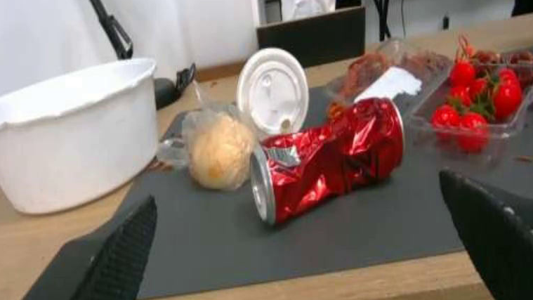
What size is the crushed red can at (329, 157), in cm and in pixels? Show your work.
Actual size ≈ 13.9 cm
Edges: (252, 189), (402, 128)
Apparent size = sqrt((402 - 252)^2 + (189 - 128)^2) = 162 px
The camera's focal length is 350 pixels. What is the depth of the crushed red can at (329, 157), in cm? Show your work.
Distance from the camera = focal length * actual size / apparent size = 350 * 13.9 / 162 = 30.0 cm
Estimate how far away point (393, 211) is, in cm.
28.8
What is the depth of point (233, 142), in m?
0.365
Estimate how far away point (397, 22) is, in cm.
262.3
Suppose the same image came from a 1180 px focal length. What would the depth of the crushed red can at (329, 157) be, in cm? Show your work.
Distance from the camera = focal length * actual size / apparent size = 1180 * 13.9 / 162 = 101.2 cm
